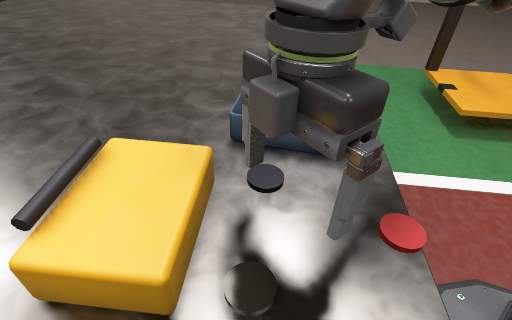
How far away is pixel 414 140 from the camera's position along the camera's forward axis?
201.6 cm

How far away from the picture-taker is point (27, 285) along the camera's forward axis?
251 millimetres

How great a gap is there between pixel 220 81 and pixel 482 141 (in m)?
2.119

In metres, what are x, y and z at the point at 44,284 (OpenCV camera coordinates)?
(-0.172, 0.101, 0.247)

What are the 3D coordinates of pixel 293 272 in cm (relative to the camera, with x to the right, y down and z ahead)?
(3.8, 11.3, 30.4)

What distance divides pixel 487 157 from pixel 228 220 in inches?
84.31

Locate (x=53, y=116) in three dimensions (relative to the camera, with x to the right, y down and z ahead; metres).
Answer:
(-0.342, -0.073, 0.512)

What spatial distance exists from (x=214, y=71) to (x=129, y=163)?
0.409 metres

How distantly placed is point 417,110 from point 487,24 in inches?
138.03

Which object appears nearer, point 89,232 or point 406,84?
point 89,232

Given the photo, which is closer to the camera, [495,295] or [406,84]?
[495,295]

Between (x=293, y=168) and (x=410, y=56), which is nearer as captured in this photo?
(x=293, y=168)

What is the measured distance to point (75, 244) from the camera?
25.0 centimetres

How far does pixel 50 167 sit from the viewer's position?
0.412 m

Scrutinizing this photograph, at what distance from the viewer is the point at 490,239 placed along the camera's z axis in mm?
1398

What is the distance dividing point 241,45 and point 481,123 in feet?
7.197

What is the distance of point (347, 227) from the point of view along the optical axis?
25.6cm

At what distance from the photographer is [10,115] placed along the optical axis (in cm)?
51.0

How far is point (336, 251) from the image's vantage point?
0.325 meters

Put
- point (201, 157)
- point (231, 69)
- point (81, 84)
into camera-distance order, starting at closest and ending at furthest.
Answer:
1. point (201, 157)
2. point (81, 84)
3. point (231, 69)

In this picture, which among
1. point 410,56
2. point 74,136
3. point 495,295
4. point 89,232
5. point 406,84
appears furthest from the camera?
point 410,56

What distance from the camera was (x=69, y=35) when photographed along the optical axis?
0.838 m

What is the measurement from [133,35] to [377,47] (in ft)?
10.840
